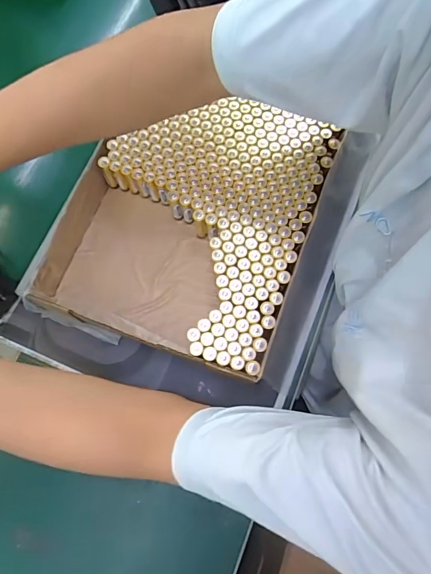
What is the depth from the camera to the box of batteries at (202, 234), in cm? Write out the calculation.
Opposite edges: (236, 97), (150, 344)
Physical span across the view ≈ 30.0 cm
Apparent span = √((236 − 150)² + (344 − 97)²) = 262 px
Focal length ≈ 410 px
Distance = focal length × physical span / apparent span = 410 × 30.0 / 262 = 46.9 cm
